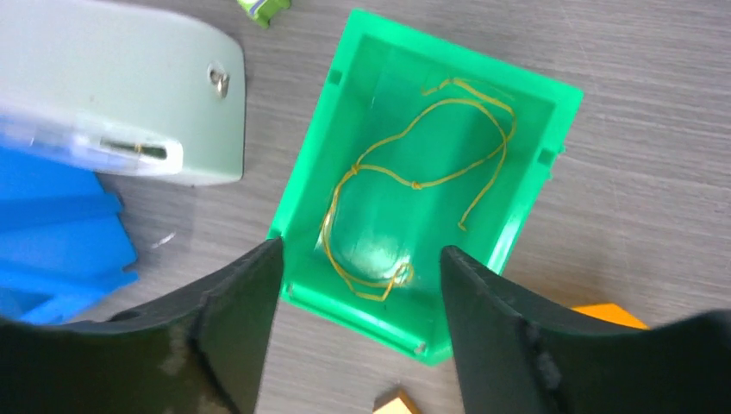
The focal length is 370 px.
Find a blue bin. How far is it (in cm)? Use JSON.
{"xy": [67, 250], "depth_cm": 24.2}
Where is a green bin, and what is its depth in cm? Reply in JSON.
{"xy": [394, 222], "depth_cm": 26.9}
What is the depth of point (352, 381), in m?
0.289
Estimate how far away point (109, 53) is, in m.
0.173
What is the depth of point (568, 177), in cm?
25.3
